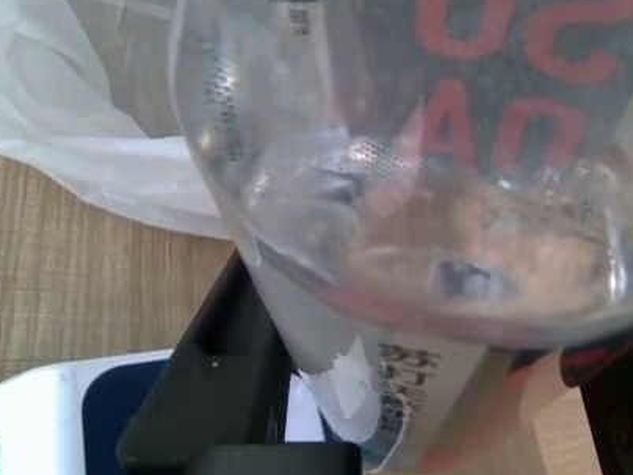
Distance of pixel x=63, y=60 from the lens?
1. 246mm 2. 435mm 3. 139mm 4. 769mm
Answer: 1. 246mm
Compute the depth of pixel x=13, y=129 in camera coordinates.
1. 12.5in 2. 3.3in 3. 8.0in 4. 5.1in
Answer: 3. 8.0in
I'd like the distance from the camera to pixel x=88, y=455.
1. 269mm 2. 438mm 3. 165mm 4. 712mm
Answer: 3. 165mm
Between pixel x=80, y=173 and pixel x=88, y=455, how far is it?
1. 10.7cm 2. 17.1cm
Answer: 1. 10.7cm
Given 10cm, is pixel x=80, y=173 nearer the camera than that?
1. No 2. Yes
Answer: 1. No
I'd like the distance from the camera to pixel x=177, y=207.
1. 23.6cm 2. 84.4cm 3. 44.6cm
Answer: 1. 23.6cm
